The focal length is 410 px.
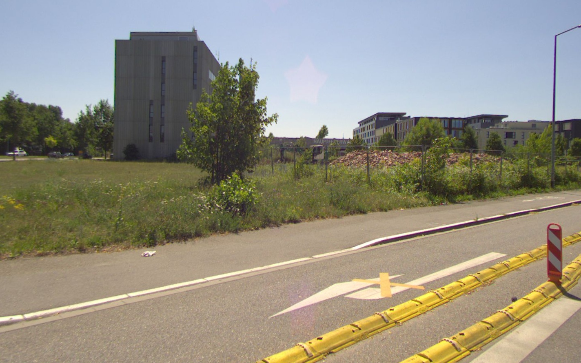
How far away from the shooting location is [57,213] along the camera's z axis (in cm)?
854

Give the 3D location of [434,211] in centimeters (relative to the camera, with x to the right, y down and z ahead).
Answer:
(412, 82, 1185)

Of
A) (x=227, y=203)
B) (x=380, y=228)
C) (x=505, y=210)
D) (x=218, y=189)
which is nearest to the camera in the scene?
(x=227, y=203)

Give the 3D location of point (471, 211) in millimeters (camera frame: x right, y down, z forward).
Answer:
(5277, 845, 12133)

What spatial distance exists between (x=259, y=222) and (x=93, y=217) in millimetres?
3319

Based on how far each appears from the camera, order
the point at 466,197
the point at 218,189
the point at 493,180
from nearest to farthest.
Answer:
1. the point at 218,189
2. the point at 466,197
3. the point at 493,180

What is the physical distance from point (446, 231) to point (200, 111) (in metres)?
10.4

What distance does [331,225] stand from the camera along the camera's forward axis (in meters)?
9.01

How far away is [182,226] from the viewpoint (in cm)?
742

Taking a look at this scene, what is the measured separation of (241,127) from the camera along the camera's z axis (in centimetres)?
1657

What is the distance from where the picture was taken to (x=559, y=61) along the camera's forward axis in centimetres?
2247

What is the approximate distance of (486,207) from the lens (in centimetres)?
1314

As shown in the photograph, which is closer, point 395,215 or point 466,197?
point 395,215

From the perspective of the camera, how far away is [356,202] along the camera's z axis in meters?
11.2

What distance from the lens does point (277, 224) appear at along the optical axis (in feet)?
29.1

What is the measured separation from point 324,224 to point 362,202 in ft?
7.81

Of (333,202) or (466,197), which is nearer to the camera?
(333,202)

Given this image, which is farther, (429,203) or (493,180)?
(493,180)

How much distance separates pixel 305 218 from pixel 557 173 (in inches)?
764

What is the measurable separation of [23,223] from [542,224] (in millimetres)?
11588

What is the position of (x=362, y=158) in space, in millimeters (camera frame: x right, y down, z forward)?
(6679, -2100, 38209)

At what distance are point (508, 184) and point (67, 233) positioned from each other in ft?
62.6

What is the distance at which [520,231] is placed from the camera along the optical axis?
30.4ft
